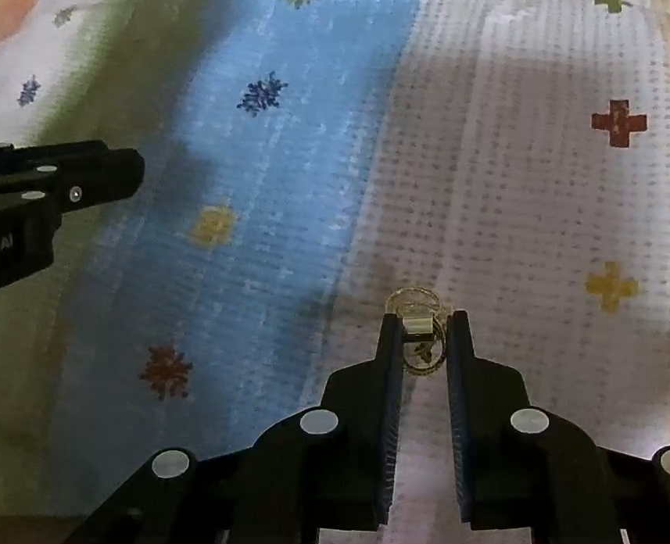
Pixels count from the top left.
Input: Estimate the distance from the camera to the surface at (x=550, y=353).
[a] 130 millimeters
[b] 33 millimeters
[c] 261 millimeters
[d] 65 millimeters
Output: a
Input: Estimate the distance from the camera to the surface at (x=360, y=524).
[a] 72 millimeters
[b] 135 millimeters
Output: a
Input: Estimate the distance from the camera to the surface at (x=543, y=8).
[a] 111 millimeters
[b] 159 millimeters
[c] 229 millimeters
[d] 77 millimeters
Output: b
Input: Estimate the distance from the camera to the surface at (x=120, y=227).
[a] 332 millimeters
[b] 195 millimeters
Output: b
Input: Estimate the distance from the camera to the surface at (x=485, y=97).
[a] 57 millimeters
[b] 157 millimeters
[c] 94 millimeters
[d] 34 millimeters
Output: b
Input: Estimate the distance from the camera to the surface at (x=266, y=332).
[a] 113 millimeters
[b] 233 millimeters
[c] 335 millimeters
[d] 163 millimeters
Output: d
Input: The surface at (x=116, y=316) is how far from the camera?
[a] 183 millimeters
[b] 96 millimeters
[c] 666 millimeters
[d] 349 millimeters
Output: a
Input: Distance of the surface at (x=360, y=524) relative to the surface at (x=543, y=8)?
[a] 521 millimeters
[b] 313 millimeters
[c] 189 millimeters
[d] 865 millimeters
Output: c
